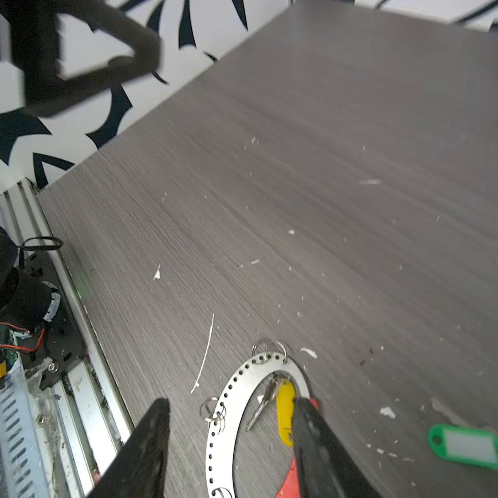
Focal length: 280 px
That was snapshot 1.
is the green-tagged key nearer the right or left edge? right
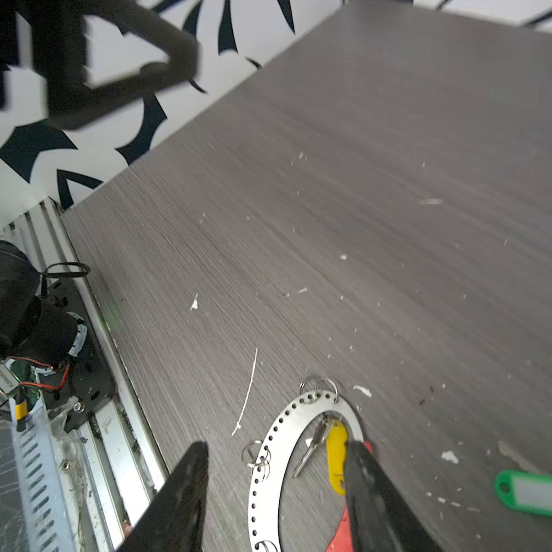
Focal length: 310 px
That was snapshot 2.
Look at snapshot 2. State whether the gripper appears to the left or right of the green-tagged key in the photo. left
